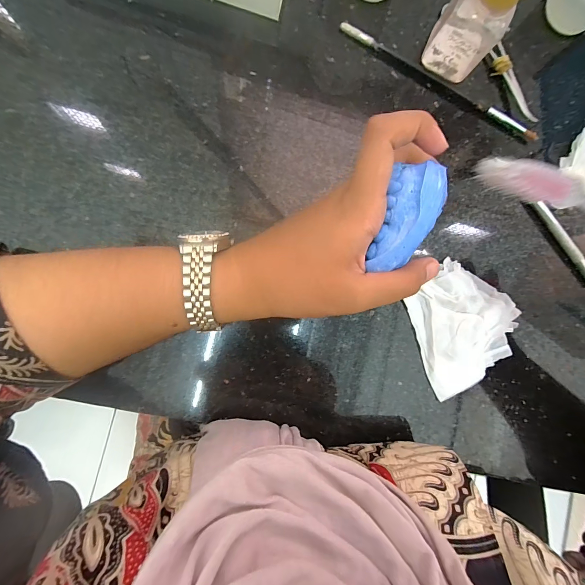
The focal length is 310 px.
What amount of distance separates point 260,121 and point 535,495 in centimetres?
52.9

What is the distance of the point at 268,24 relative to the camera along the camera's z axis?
243 millimetres

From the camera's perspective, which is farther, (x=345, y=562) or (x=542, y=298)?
(x=542, y=298)

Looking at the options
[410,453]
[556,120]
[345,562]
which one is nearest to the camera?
[345,562]

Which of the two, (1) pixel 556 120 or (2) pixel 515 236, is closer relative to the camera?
(2) pixel 515 236

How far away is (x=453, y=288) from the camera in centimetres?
24.6

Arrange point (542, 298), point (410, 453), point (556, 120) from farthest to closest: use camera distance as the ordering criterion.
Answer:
point (556, 120)
point (542, 298)
point (410, 453)

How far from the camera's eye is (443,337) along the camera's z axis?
0.811 feet

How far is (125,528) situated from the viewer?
0.146 m

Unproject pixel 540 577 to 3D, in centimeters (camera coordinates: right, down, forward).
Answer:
(12.7, 14.6, 15.6)

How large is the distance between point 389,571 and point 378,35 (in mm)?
367

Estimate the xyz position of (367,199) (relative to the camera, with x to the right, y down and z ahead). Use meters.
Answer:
(0.037, -0.046, 0.151)

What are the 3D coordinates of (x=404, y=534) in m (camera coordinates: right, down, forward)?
(0.055, 0.120, 0.152)

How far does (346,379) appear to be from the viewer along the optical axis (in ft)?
0.776

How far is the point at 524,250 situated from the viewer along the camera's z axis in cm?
26.5

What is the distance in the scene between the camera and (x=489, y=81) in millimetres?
271

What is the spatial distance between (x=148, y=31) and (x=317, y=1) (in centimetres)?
13.7

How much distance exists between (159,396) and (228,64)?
25.6 cm

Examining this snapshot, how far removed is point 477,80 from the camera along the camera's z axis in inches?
10.57

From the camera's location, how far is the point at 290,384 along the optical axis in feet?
0.758

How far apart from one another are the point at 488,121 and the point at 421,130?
17.3 centimetres

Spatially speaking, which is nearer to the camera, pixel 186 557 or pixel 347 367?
pixel 186 557

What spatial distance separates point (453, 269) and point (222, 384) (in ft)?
0.656
